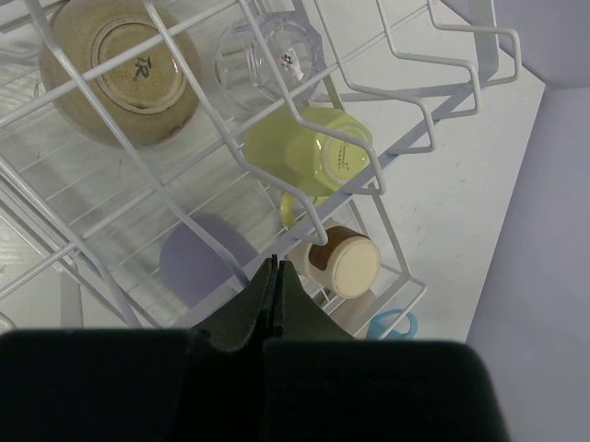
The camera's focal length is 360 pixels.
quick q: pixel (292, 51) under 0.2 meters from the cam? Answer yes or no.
No.
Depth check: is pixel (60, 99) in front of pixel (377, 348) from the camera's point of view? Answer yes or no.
No.
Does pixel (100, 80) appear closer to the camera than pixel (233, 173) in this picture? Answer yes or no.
Yes.
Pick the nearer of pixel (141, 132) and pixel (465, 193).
pixel (141, 132)
